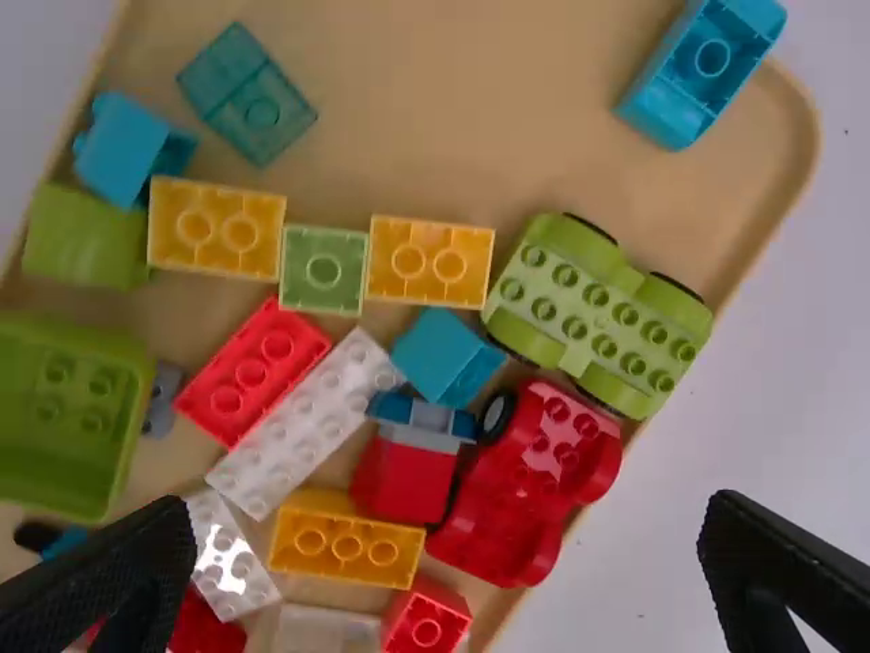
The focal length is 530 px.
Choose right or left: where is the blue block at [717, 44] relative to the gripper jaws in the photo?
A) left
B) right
B
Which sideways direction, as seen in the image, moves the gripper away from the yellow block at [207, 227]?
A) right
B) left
A
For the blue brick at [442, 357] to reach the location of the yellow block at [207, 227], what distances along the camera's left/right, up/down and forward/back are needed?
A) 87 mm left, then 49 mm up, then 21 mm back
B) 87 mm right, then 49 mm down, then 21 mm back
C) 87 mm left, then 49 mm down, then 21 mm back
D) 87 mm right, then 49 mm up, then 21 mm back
A
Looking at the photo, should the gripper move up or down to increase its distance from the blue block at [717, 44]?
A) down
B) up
A
